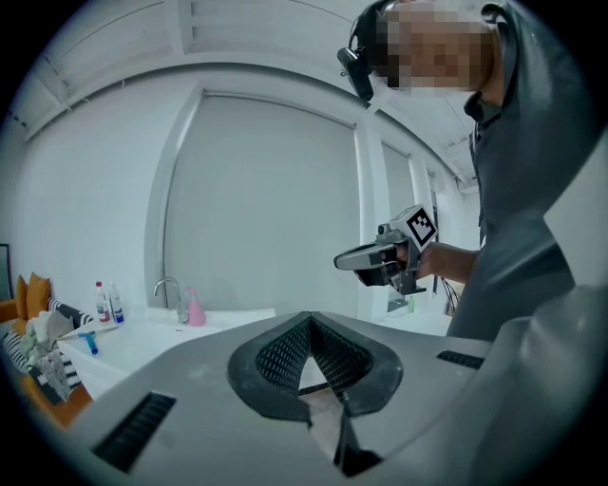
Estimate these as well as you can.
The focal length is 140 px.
Distance of the point at (181, 165) from the lens (metres)?
0.758 meters
Estimate depth: the point at (400, 199). Give it in metres.
1.456 meters
When you look at this picture and think about how far things are from the camera, which would you say is nearer, the point at (308, 255) or the point at (236, 276)?
the point at (236, 276)
what's the real distance the point at (400, 199) to the point at (308, 255)
Give it in metres.
1.299 meters
From the camera's point of view, is the point at (384, 136) more than 0.6 meters away?
yes
